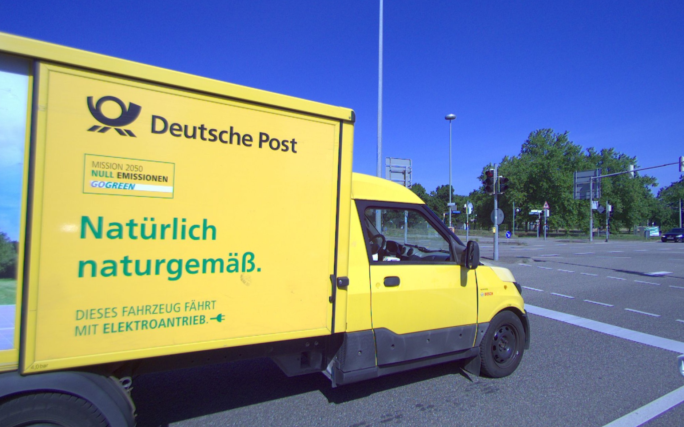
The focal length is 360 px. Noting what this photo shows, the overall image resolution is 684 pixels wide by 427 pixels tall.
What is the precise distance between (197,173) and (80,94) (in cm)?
73

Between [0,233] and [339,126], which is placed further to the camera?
[339,126]

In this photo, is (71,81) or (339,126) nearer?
(71,81)

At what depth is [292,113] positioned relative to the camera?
7.50 feet

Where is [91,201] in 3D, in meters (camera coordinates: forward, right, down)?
(1.80, -1.25, -0.06)

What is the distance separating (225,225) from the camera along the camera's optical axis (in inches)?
82.5

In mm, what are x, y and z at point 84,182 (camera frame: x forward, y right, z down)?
(1787, -1271, -147)

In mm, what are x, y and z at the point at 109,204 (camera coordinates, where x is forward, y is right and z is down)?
(1830, -1179, -45)

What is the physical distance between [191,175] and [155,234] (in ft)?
1.19

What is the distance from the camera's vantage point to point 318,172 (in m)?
2.38

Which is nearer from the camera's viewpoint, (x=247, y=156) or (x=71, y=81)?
(x=71, y=81)

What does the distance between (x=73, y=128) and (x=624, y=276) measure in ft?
38.4

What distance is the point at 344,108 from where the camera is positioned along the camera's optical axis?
2.45m

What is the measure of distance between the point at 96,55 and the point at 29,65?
268 mm

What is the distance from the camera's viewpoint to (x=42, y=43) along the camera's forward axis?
169 cm

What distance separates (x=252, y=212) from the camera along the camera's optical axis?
7.12ft

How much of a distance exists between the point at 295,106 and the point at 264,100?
20cm

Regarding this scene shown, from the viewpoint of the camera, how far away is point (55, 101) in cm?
172

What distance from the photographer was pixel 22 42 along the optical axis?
64.4 inches

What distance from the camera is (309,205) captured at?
2.36m

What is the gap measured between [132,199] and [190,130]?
1.51 ft
